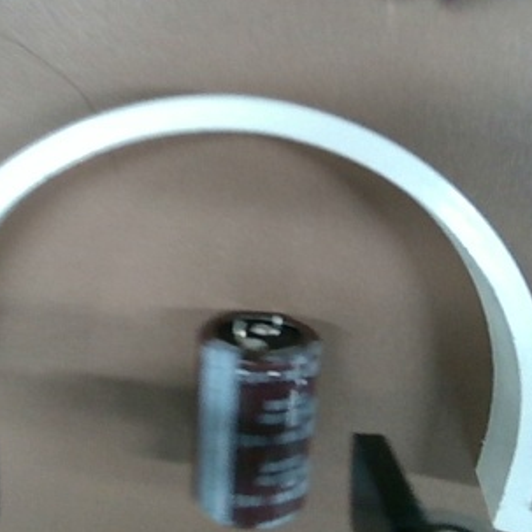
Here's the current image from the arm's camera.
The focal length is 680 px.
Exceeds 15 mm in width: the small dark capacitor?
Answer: yes
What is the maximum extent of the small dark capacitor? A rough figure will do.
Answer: 53 mm
